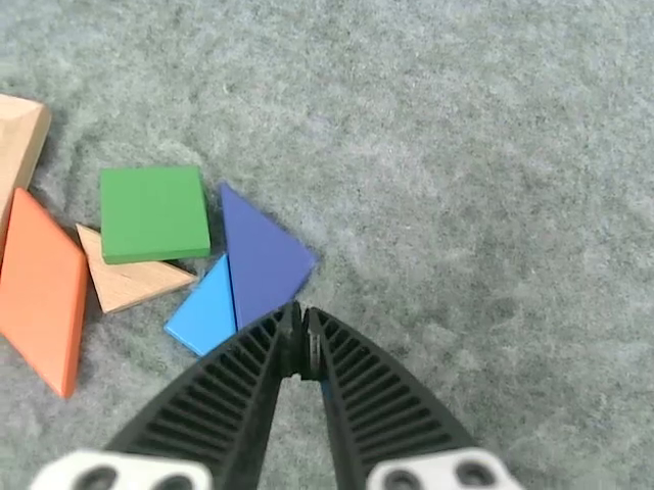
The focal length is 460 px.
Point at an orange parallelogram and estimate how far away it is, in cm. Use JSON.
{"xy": [42, 292], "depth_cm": 15.4}
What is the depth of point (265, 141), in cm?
19.2
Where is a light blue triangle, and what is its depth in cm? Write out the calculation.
Pixel: (205, 314)
Edge pixels: (193, 291), (235, 325)
Apparent size = sqrt((235 - 193)**2 + (325 - 291)**2) = 54 px
Physical size ~ 1.9 cm
Distance = focal length * physical size / apparent size = 460 * 1.9 / 54 = 16.2 cm
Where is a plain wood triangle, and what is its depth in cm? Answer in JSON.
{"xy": [128, 284], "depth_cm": 16.2}
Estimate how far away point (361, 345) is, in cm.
11.1
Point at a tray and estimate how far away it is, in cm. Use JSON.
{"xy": [21, 132], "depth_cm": 16.6}
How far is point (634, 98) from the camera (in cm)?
23.5
